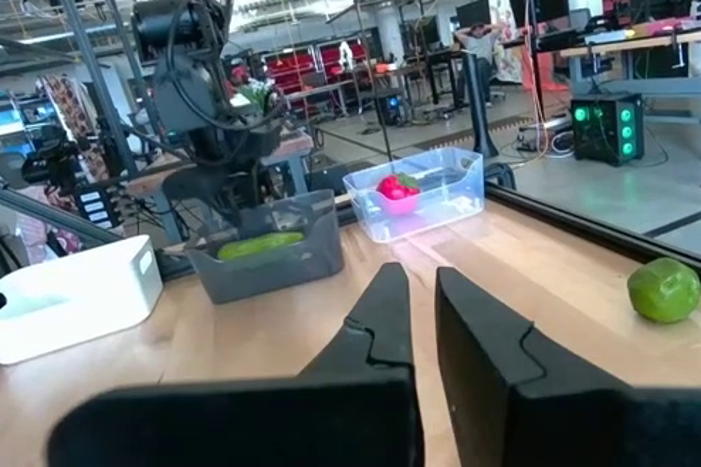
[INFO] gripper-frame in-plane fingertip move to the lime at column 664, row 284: 21 centimeters to the right; 13 centimeters down.
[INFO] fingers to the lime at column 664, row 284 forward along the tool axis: 22 centimeters.
